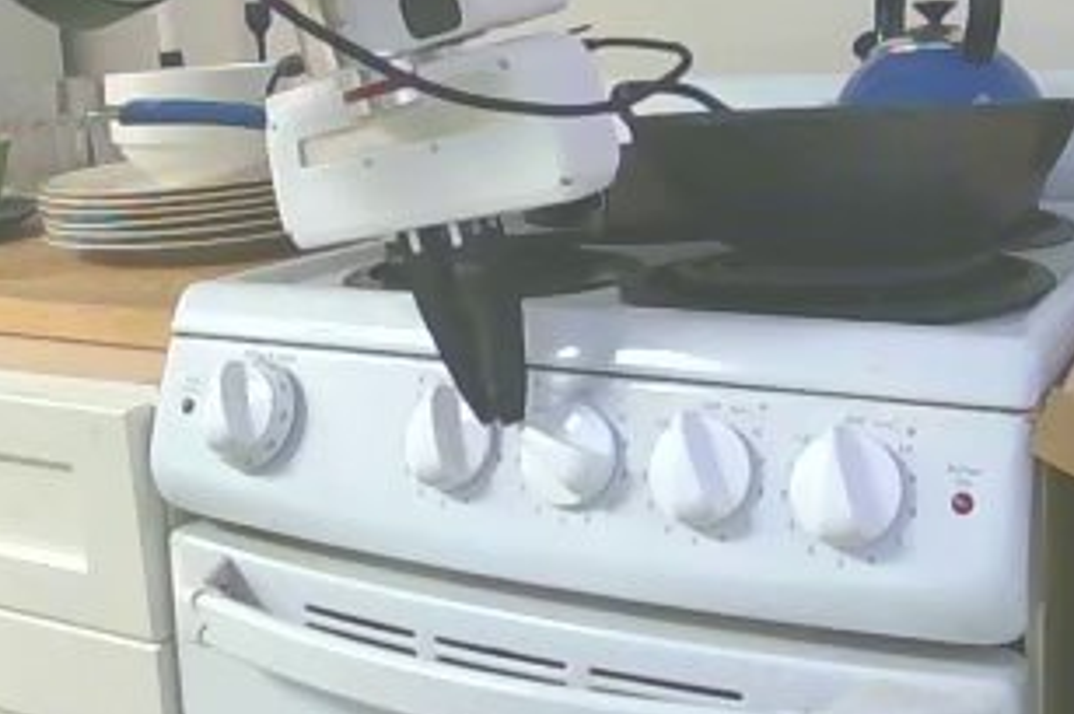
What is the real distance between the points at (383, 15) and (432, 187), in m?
0.083
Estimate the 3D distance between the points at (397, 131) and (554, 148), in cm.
9.8
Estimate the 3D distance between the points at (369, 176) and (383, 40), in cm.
8.3
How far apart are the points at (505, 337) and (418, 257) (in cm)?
5.7
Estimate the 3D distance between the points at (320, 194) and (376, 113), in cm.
6.3
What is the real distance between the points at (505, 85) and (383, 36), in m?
0.059
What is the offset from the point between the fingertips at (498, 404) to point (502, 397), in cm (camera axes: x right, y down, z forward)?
0.3, -0.5, -1.2
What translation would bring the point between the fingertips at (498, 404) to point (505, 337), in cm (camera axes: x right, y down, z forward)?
0.4, -3.3, -1.2
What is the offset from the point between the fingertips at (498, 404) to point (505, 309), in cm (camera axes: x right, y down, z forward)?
0.4, -4.6, -1.2
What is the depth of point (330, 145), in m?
0.671
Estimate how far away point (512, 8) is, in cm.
58.3
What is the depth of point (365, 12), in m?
0.600
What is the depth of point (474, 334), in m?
0.649
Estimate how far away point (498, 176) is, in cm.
60.5
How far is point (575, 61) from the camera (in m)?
0.597
